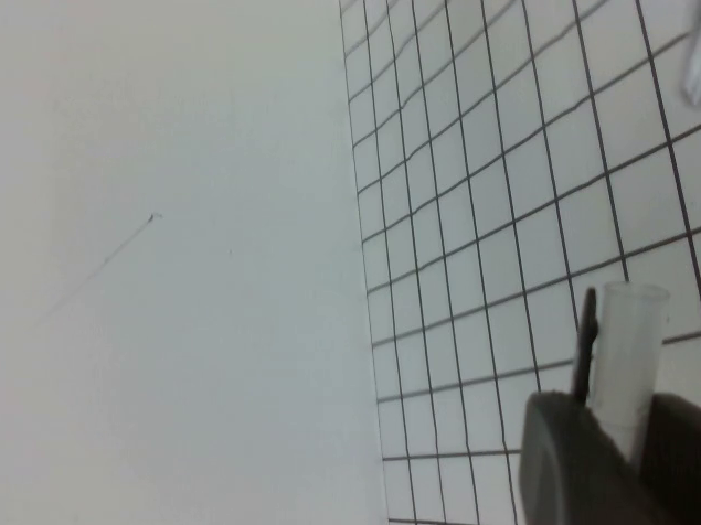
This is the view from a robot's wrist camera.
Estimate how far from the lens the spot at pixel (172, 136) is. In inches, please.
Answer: 20.1
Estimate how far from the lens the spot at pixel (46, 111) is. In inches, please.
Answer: 18.1
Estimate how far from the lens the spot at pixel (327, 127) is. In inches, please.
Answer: 23.5
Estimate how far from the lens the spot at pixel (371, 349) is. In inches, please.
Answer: 22.0
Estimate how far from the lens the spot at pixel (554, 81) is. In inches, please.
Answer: 17.7
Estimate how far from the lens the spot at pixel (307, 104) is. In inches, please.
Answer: 23.3
